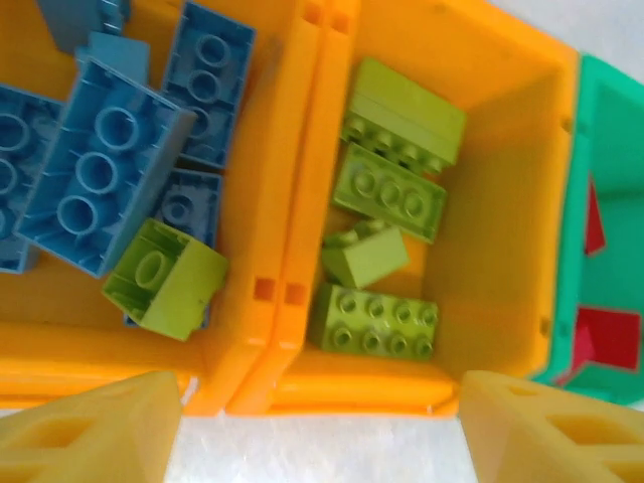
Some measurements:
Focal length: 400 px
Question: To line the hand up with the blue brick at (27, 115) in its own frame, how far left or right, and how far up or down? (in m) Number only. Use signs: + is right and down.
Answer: (-0.105, -0.052)

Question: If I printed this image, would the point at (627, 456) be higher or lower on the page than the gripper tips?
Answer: lower

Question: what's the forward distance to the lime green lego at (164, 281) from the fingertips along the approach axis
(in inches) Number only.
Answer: 1.7

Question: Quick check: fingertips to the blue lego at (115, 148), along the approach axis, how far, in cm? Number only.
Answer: 5.6

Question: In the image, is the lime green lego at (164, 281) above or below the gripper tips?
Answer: above

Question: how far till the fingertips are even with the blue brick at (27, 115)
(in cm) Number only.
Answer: 8.0

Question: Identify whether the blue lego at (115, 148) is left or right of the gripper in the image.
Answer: left

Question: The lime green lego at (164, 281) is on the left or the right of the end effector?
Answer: left

